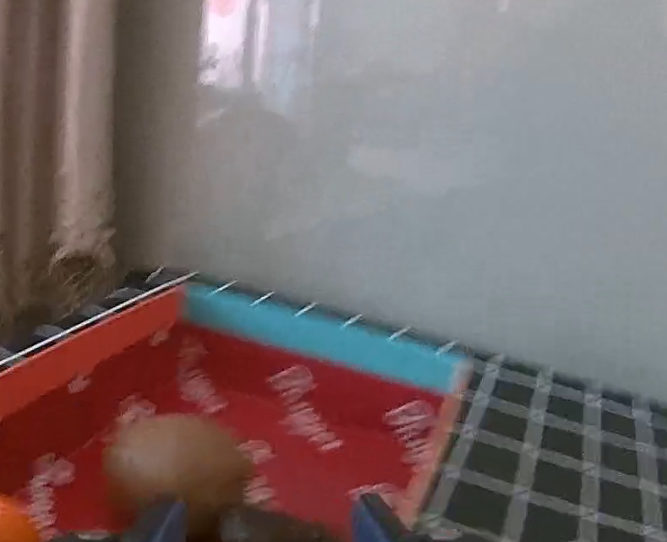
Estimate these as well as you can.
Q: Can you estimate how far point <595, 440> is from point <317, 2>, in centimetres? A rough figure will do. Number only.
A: 39
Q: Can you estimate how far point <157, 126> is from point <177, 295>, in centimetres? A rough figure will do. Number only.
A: 29
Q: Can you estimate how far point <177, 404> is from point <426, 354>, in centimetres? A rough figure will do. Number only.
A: 14
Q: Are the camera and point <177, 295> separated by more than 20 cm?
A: yes
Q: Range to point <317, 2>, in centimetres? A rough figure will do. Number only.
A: 49
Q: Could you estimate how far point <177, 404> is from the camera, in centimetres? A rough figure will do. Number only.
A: 33
